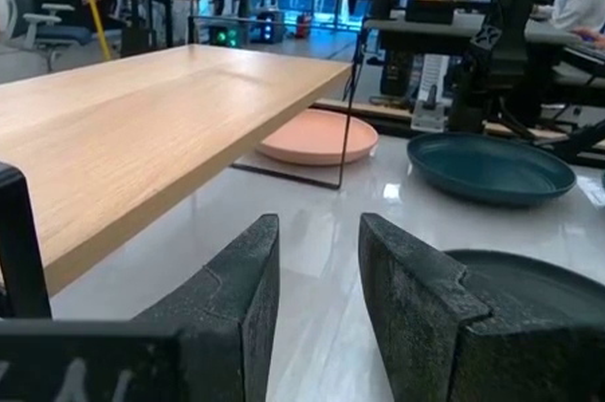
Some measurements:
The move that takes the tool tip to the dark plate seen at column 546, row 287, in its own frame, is 19.7 centimeters to the right, 14.9 centimeters down and 18.8 centimeters forward.
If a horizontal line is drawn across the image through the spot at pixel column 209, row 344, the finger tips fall above it.
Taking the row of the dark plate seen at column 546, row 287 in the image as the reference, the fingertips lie above it.
